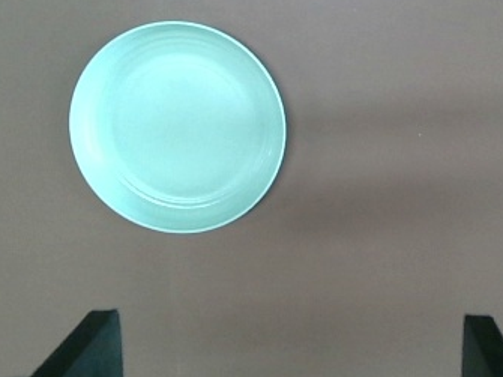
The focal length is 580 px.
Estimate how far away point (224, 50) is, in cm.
53.6
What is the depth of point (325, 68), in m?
0.548
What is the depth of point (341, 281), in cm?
58.2
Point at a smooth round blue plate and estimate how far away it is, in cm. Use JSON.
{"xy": [176, 120], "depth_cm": 55.2}
